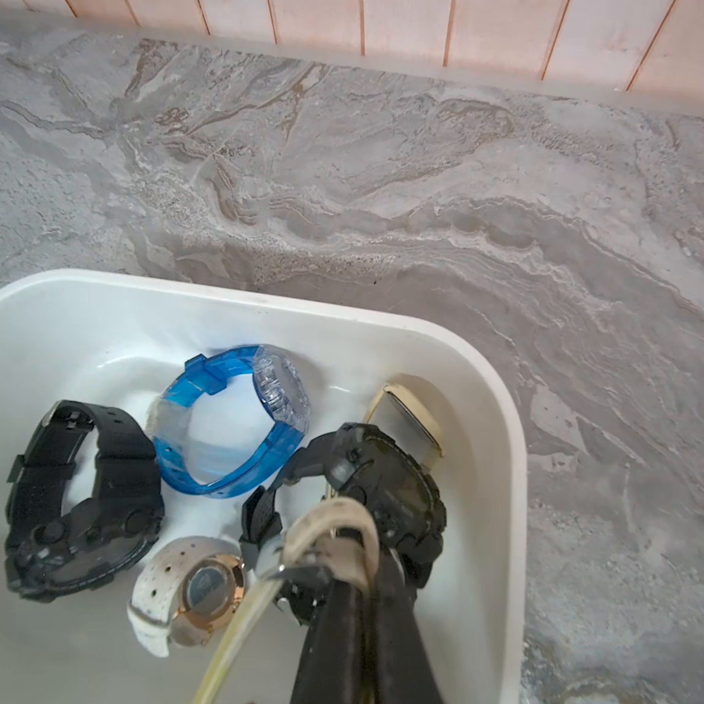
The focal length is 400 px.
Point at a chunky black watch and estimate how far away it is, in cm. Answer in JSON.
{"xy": [65, 552], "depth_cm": 15.5}
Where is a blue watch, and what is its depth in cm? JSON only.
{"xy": [260, 360], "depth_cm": 19.2}
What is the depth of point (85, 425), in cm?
20.1
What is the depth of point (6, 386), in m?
0.189
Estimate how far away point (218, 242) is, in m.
0.263
